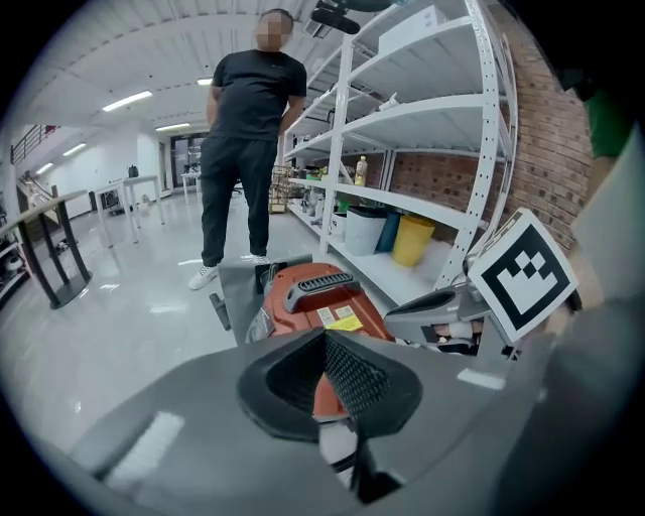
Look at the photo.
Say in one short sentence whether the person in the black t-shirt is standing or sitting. The person in the black t-shirt is standing.
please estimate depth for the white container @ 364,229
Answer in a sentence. It's roughly 867mm from the lens.
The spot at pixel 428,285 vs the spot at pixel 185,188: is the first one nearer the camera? yes
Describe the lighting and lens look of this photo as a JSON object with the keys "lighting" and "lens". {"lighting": "bright indoor light from ceiling fixtures", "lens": "wide fisheye with dark corners"}
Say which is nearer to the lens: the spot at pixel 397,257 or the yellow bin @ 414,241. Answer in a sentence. The yellow bin @ 414,241 sits closer.
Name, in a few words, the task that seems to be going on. Handling a red-orange machine with a gripper
